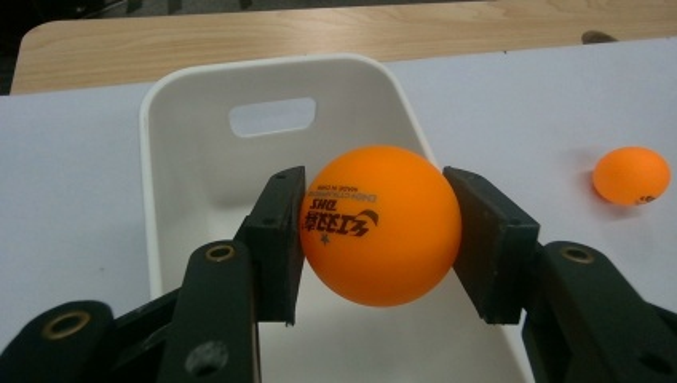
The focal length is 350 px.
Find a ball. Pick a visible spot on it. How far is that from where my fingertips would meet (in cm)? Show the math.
Where the fingertips would meet: pixel (369, 197), depth ≈ 11.2 cm
Ball: pixel (379, 225), depth ≈ 7.9 cm
Ahead = object depth − fingertip depth = 7.9 − 11.2 = -3.3 cm
Right of the fingertips ≈ -0.1 cm
Down from the fingertips ≈ 0.6 cm
Distance = √(ahead² + right² + down²) = √((-3.3)² + (-0.1)² + 0.6²) = 3.4 cm
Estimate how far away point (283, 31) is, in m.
0.320
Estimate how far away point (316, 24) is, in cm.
33.1
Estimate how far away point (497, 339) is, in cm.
10.4
